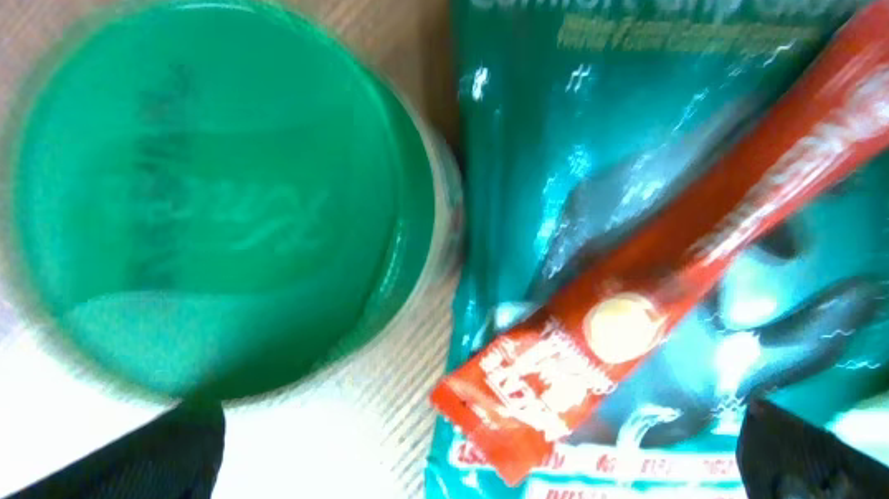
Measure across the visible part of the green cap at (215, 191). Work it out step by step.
True size ≈ 5.5 cm
Edge pixels: (66, 341), (350, 57)
Size in the image = √((350 − 66)² + (341 − 57)²) = 402 px
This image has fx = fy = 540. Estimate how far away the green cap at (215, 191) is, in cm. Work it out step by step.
Distance = focal length × true size ÷ size in the image = 540 × 5.5 ÷ 402 = 7.4 cm
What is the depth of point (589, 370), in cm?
13.0
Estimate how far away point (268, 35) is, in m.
0.071
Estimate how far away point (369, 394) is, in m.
0.162
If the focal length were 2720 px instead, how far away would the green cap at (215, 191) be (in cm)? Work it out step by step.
Distance = focal length × true size ÷ size in the image = 2720 × 5.5 ÷ 402 = 37.2 cm
